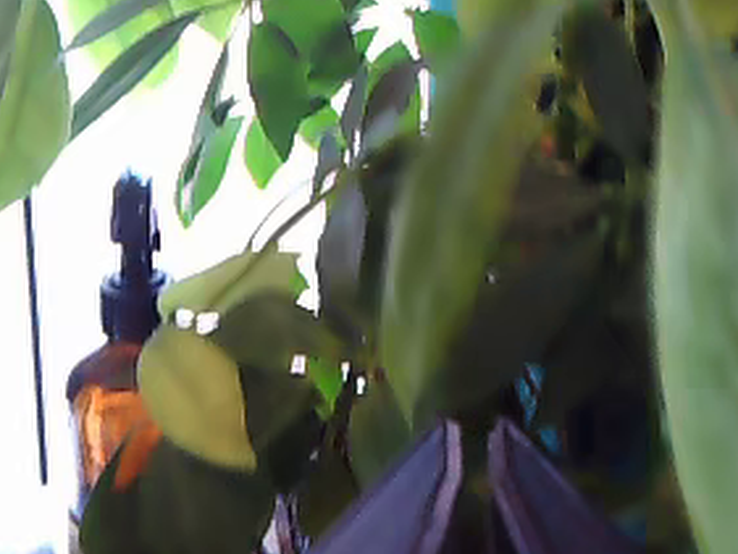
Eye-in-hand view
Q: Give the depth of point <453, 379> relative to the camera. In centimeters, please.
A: 34.8 cm
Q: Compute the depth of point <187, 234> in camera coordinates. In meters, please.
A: 0.530 m
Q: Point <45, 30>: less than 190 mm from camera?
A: no
